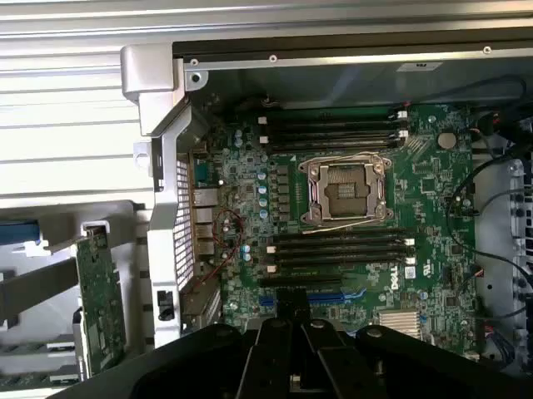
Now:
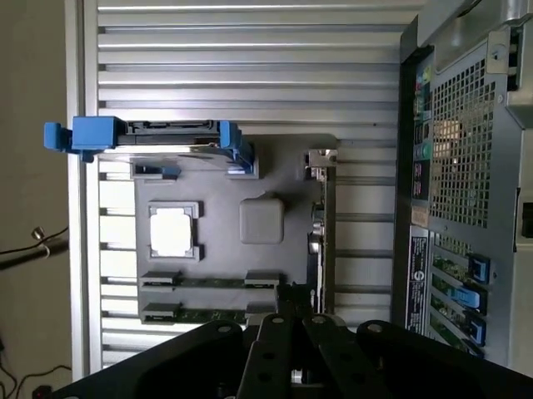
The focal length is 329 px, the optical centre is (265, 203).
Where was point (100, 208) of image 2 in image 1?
out of view
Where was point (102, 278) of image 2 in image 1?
out of view
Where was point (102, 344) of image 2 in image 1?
out of view
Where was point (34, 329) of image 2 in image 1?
out of view
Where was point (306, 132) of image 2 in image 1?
[106, 200]
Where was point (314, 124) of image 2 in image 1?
[113, 192]
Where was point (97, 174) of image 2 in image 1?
out of view
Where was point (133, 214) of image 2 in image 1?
out of view
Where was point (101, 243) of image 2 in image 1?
out of view
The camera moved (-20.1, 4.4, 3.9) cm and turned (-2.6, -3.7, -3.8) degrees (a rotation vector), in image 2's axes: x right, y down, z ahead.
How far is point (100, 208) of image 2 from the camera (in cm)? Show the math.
Same point in image 1: out of view, so can't triangulate
Estimated depth ≈ 37.1 cm
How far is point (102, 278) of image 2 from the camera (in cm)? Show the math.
Same point in image 1: out of view, so can't triangulate
Estimated depth ≈ 37.5 cm
